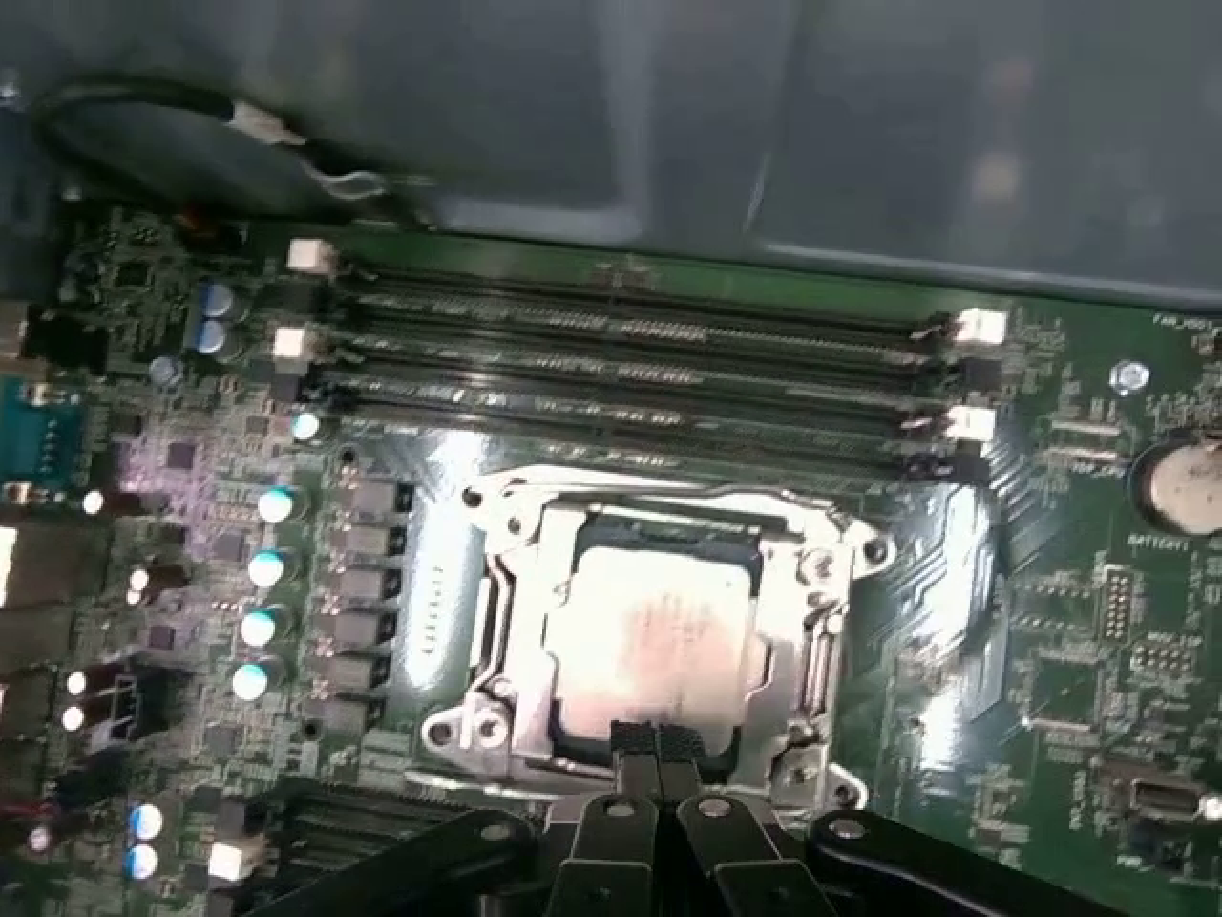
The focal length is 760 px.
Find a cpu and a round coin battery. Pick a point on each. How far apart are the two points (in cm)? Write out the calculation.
Cpu: pixel (659, 640), depth ≈ 16.9 cm
Round coin battery: pixel (1182, 484), depth ≈ 16.5 cm
Difference across the image ≈ 12.1 cm
Depth difference = 16.9 − 16.5 = 0.4 cm
Distance = √(difference across the image² + depth difference²) = √(12.1² + 0.4²) = 12.1 cm
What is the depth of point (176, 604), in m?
0.185
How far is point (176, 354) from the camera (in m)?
0.190
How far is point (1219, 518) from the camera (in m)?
0.164
